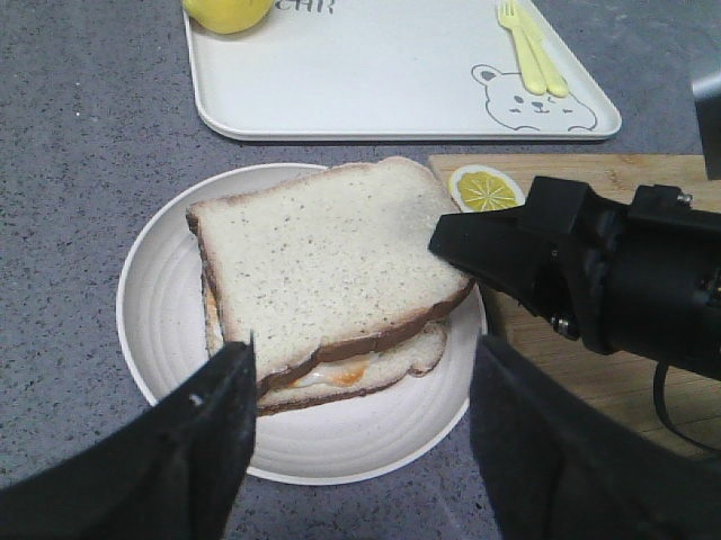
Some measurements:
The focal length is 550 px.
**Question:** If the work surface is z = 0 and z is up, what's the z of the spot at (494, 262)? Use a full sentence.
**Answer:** Measured up from the work surface, the spot at (494, 262) is at 92 mm.

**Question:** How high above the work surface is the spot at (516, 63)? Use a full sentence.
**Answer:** Relative to the work surface, the height of the spot at (516, 63) is 0 mm.

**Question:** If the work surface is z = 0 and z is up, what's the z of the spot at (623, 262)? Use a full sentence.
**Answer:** The spot at (623, 262) is 134 mm above the work surface.

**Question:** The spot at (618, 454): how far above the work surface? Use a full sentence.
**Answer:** Measured up from the work surface, the spot at (618, 454) is at 211 mm.

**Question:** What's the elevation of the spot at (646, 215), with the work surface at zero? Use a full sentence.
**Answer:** Relative to the work surface, the height of the spot at (646, 215) is 147 mm.

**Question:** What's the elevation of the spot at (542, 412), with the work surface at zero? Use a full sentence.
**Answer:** The spot at (542, 412) is 202 mm above the work surface.

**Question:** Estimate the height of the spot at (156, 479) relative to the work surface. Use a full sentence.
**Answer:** Relative to the work surface, the height of the spot at (156, 479) is 198 mm.

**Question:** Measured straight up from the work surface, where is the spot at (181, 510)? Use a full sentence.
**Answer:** Relative to the work surface, the height of the spot at (181, 510) is 189 mm.

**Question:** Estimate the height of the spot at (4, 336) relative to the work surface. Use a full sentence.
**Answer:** Measured up from the work surface, the spot at (4, 336) is at 0 mm.

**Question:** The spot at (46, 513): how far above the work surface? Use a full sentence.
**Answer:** Relative to the work surface, the height of the spot at (46, 513) is 204 mm.

